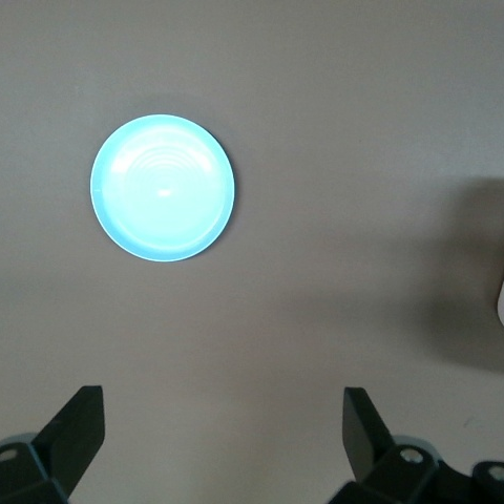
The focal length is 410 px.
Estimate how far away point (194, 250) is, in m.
0.535
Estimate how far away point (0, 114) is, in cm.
53.0
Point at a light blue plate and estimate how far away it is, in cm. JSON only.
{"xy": [163, 177], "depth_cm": 52.7}
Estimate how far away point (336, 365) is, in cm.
56.7
